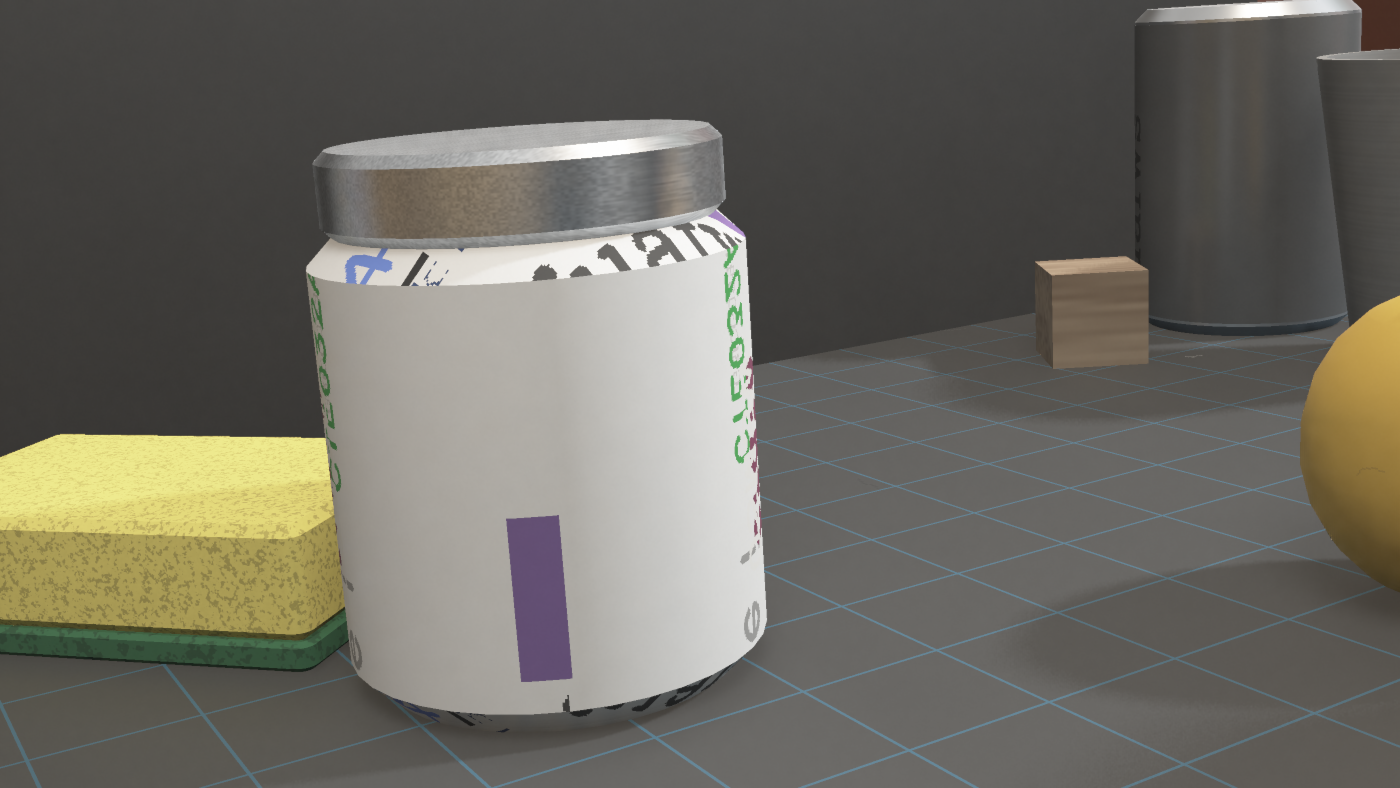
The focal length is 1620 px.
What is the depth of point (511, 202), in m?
0.25
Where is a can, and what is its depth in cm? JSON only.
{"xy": [1238, 166], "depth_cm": 53.7}
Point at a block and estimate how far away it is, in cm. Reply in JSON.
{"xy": [1091, 312], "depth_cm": 51.8}
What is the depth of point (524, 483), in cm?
25.9
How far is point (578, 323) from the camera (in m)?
0.26
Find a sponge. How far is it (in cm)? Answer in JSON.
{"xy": [171, 551], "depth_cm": 30.9}
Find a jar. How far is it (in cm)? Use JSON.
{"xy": [539, 419], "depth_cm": 25.7}
